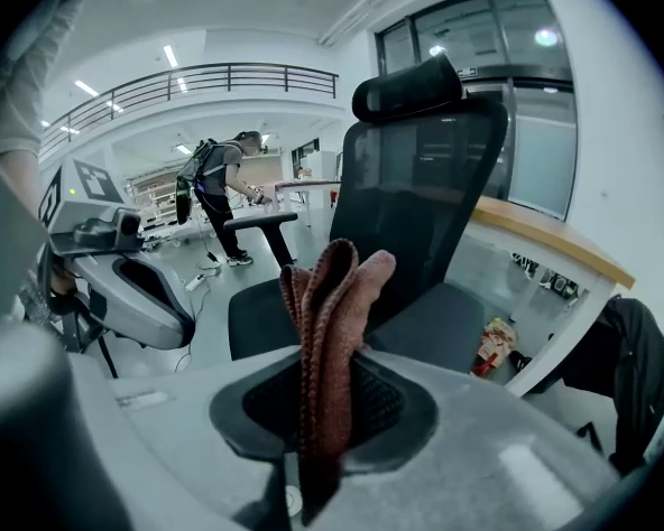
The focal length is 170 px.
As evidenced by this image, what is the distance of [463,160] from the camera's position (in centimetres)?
27.3

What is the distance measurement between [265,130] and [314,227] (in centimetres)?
392.5

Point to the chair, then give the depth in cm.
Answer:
(416, 175), 36.7 cm

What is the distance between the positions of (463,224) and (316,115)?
4506mm

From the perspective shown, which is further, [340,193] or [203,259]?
[203,259]

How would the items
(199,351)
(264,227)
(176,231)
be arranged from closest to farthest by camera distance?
(264,227) → (199,351) → (176,231)

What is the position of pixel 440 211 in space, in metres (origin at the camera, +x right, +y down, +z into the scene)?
(0.241, -0.120, 0.334)

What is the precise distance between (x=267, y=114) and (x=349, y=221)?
408.6cm

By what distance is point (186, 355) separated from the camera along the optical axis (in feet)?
2.461

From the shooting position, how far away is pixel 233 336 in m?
0.402

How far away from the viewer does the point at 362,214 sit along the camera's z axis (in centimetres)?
51.6

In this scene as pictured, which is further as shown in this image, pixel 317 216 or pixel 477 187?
pixel 317 216

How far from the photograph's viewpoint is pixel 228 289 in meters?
1.317

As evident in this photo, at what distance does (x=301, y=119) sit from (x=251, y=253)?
3.923 m

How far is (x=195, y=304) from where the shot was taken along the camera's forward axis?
1.130 m

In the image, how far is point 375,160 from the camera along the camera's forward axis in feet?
1.512

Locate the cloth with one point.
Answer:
[329, 299]

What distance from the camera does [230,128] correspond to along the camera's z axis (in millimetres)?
3191

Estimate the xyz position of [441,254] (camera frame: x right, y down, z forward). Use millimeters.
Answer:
(240, -23, 338)
